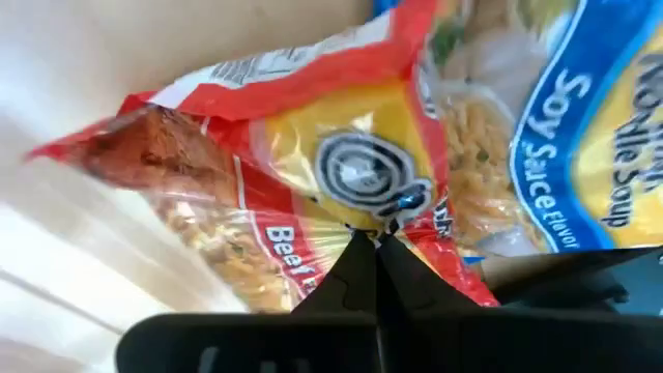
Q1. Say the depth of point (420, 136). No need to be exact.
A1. About 9 centimeters from the camera.

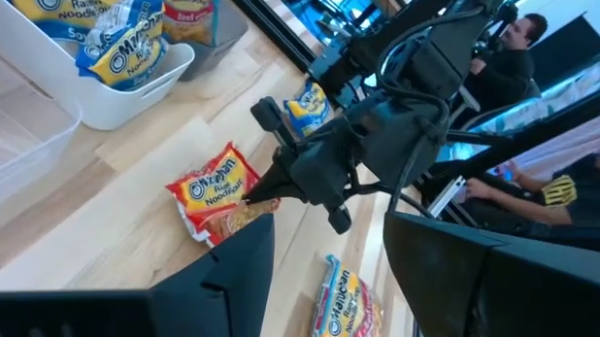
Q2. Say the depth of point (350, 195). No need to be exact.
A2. About 32 centimeters from the camera.

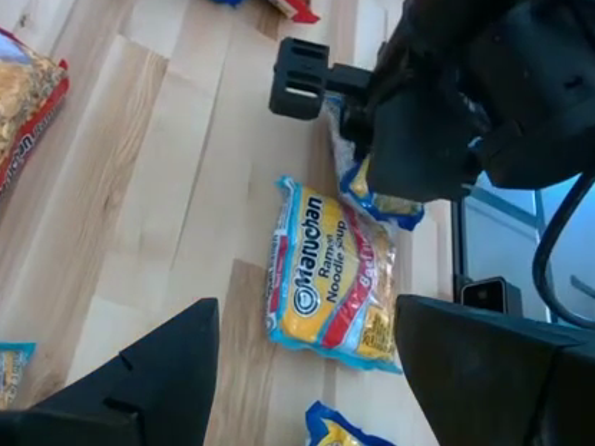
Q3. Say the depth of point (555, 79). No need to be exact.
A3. About 19 centimeters from the camera.

